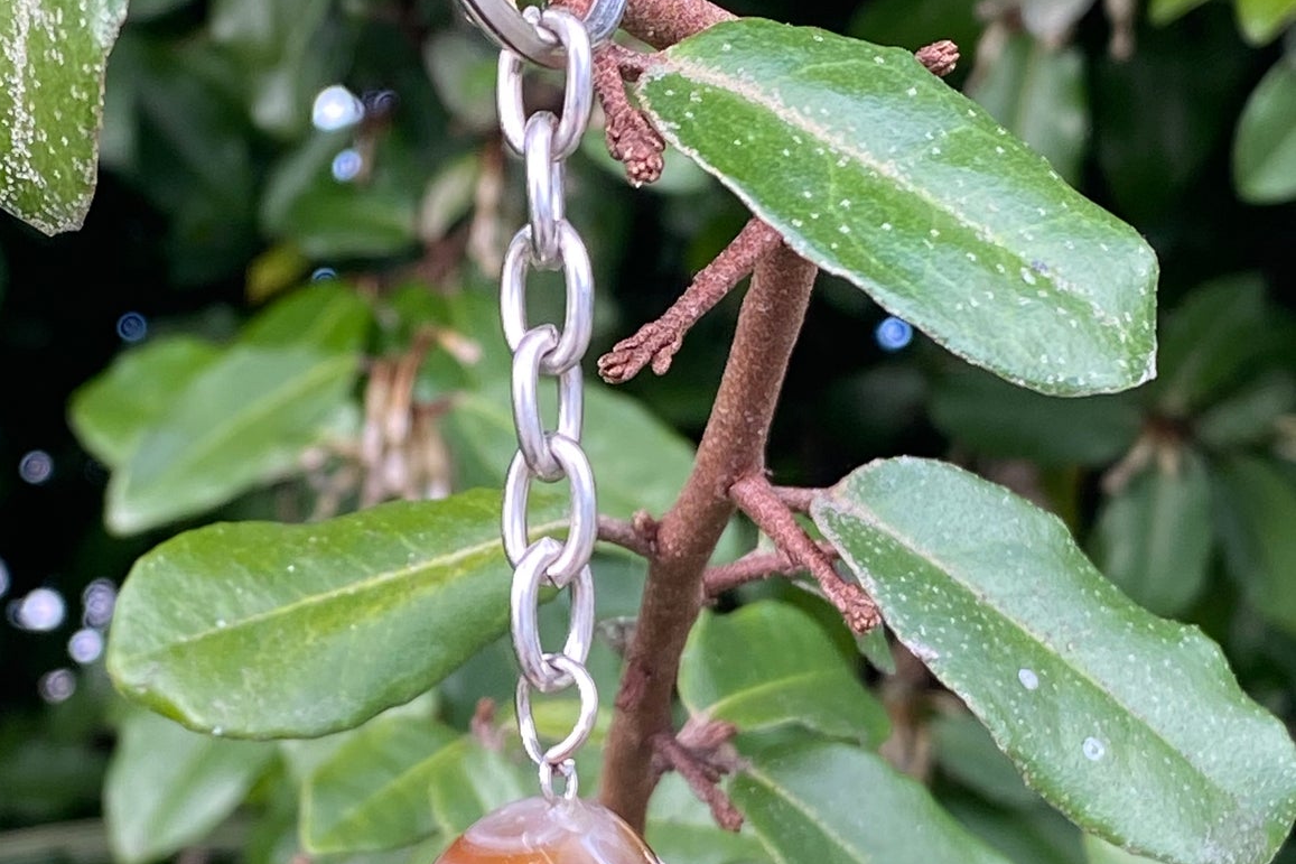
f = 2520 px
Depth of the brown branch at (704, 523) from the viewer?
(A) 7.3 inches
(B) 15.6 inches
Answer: A
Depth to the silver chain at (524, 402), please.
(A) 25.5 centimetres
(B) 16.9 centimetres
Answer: B
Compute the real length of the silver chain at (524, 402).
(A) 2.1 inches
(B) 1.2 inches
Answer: A
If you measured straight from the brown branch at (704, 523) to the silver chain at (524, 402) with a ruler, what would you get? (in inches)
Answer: 0.8 inches
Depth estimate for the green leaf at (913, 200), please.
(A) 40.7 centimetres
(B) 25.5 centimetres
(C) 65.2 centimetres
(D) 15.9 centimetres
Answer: D
